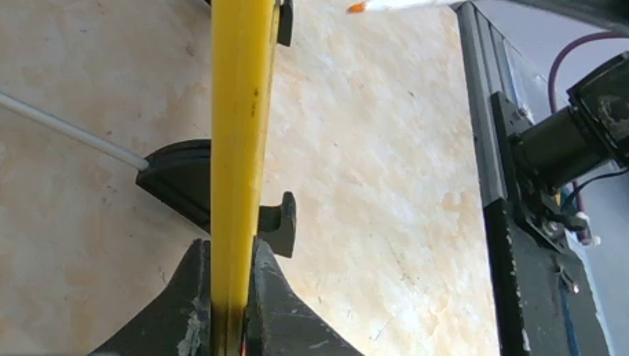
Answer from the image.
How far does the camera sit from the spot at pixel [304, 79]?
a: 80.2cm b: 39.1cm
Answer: b: 39.1cm
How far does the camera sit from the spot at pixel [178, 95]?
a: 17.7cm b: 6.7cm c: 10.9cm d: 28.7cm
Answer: d: 28.7cm
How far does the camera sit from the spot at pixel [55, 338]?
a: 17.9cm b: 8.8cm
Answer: a: 17.9cm
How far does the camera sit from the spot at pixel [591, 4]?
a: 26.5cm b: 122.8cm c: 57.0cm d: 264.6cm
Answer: a: 26.5cm
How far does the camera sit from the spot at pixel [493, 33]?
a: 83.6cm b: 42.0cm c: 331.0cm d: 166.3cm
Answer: a: 83.6cm
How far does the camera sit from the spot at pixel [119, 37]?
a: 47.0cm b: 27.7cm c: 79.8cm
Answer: b: 27.7cm
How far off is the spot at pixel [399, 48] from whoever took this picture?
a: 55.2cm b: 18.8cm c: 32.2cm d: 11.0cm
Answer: a: 55.2cm
